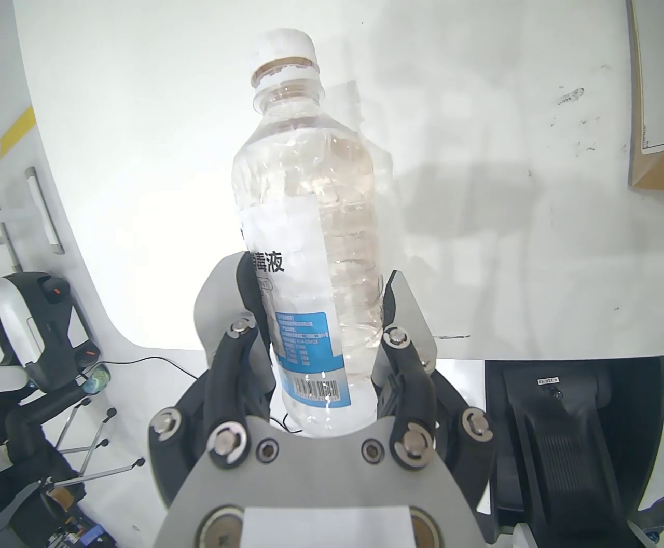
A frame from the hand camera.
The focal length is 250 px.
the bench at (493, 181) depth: 13.3 cm
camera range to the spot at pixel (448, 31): 11.9 cm
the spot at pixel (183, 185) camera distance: 20.1 cm
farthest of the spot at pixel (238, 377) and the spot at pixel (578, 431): the spot at pixel (578, 431)
